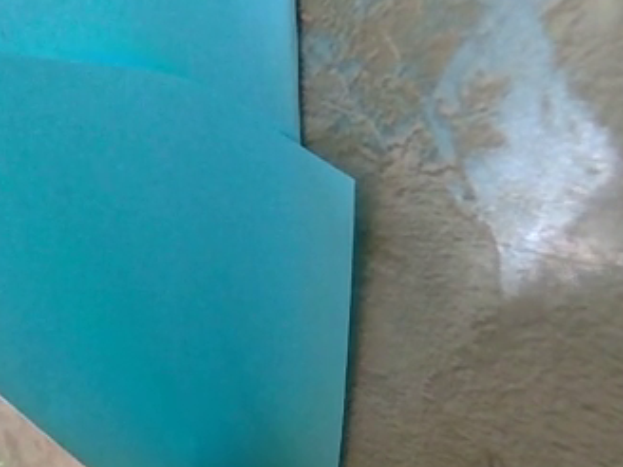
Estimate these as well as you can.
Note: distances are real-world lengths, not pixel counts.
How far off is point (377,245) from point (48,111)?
About 3.0 cm
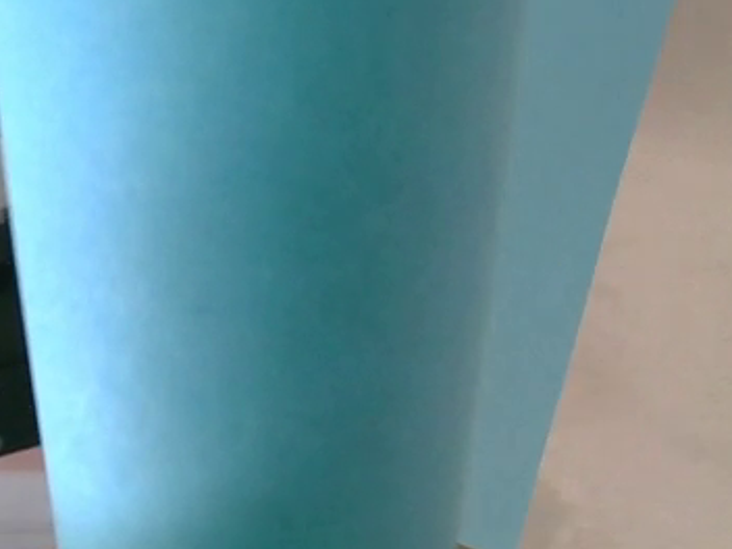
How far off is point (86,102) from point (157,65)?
About 0.4 cm
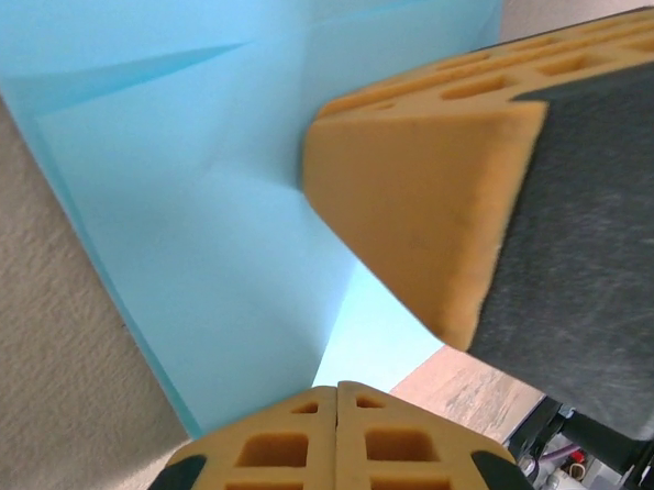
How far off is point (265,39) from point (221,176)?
About 2.2 cm
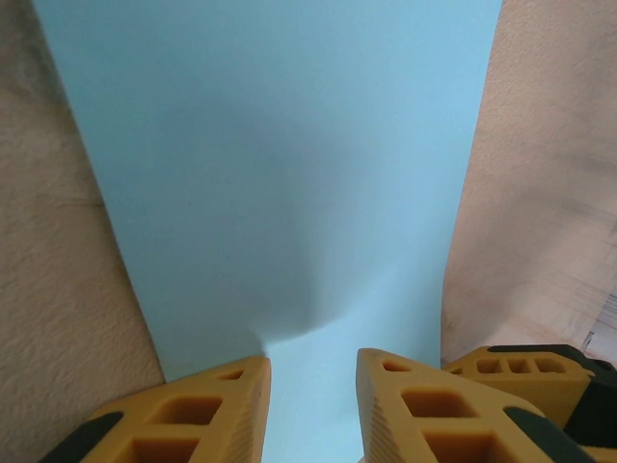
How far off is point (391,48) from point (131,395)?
About 8.6 cm
